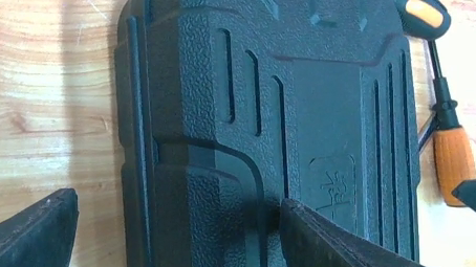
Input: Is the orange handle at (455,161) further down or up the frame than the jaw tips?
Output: In the frame, the orange handle at (455,161) appears further up.
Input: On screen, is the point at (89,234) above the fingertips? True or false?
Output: False.
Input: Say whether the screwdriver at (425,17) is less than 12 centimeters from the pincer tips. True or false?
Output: false
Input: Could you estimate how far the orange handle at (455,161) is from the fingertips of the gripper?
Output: The orange handle at (455,161) sits 28.2 centimeters from the gripper's fingertips.
